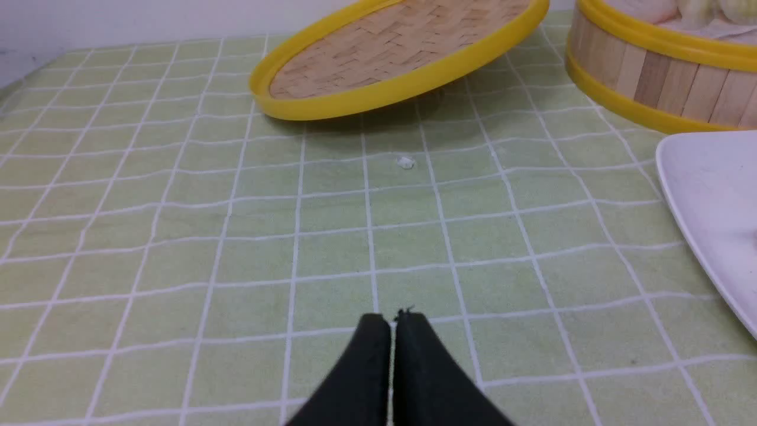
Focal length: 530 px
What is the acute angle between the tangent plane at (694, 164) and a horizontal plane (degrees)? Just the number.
27
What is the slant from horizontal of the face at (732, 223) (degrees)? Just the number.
1
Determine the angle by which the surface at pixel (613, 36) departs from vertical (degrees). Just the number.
1
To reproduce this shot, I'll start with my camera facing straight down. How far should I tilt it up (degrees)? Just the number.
49
